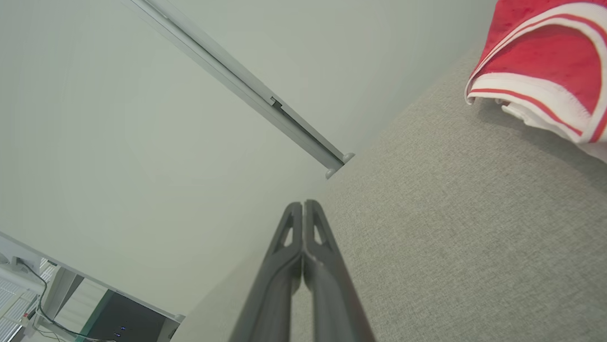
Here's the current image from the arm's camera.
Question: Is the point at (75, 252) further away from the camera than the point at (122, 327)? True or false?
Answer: False.

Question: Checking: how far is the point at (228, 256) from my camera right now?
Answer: 1017 mm.

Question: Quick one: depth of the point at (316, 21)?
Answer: 654 mm.

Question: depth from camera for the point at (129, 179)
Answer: 867 mm.

